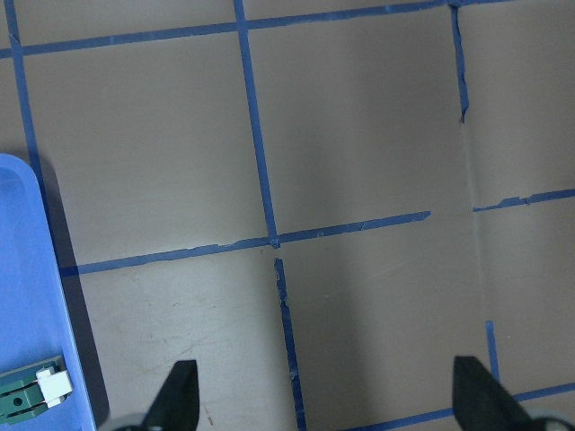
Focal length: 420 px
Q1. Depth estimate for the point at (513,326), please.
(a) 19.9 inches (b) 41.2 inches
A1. a

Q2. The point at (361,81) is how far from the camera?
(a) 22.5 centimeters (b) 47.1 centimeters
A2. b

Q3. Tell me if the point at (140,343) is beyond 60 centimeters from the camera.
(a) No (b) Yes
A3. a

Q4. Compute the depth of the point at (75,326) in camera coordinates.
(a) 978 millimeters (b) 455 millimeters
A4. b

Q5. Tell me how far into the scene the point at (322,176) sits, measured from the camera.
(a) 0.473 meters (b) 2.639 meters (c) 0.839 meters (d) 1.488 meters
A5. a

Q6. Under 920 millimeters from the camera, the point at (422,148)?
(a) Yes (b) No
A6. a

